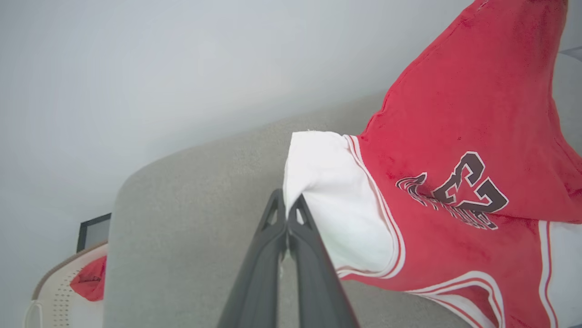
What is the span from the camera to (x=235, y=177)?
14.14 inches

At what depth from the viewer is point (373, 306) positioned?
250mm

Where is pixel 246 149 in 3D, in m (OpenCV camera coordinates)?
(-0.076, -0.014, 0.388)

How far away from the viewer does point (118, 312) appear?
0.911ft

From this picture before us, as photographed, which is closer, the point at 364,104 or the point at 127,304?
the point at 127,304

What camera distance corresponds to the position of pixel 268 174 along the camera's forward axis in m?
0.353

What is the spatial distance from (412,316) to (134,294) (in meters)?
0.346

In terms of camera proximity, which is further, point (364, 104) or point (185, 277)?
point (364, 104)

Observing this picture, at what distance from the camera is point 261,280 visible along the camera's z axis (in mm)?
59

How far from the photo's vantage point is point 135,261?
0.309m

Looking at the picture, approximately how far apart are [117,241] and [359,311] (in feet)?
1.156

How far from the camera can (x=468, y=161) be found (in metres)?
0.283

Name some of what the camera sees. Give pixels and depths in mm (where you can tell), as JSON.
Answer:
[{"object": "small red cloth", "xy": [91, 278]}, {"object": "white perforated basket", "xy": [59, 292]}, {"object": "garment", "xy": [455, 137], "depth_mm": 282}]

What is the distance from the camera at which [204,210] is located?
33.3 centimetres

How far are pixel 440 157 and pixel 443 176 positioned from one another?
2.5cm

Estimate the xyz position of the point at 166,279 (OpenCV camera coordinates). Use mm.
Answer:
(-163, 162, 289)

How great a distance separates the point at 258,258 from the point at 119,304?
349 millimetres
